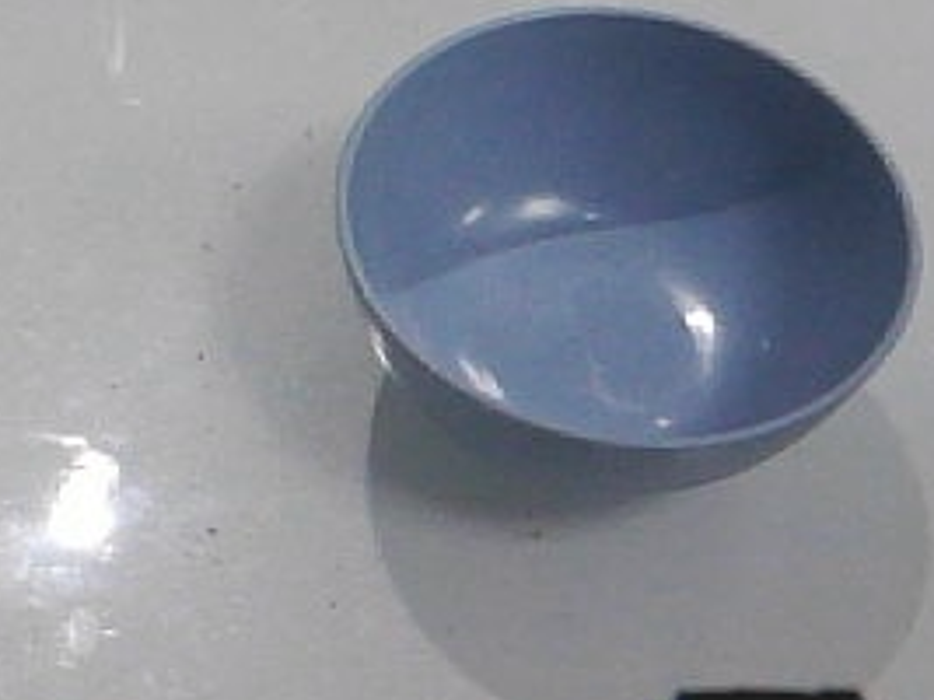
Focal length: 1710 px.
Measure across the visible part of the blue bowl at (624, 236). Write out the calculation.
Real span ~ 13.2 cm
Edge pixels: (348, 150), (904, 319)
Apparent span = sqrt((904 - 348)**2 + (319 - 150)**2) = 581 px
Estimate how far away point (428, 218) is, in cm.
44.2
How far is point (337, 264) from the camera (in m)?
0.458
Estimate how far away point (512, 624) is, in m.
0.396
